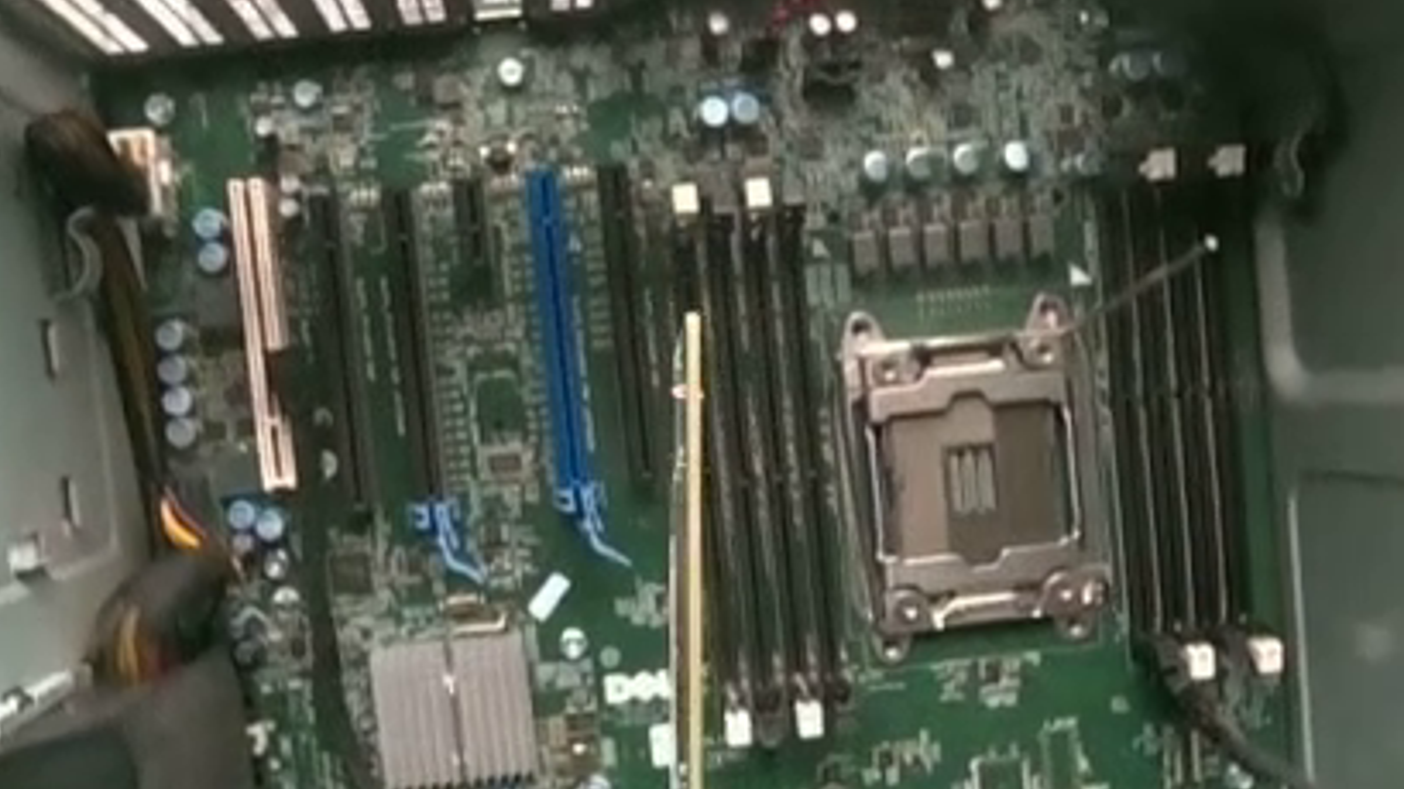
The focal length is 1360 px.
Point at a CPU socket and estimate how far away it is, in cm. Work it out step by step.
Position in the image: (976, 461)
Endpoints: (964, 338), (989, 622)
Apparent size = √((989 - 964)² + (622 - 338)²) = 285 px
Real size ≈ 8.2 cm
Distance = focal length · real size / apparent size = 1360 · 8.2 / 285 = 39.1 cm
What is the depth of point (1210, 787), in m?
0.404
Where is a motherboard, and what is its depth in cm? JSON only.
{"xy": [945, 210], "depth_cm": 38.9}
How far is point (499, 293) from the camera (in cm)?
38.6
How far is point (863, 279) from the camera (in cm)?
39.0
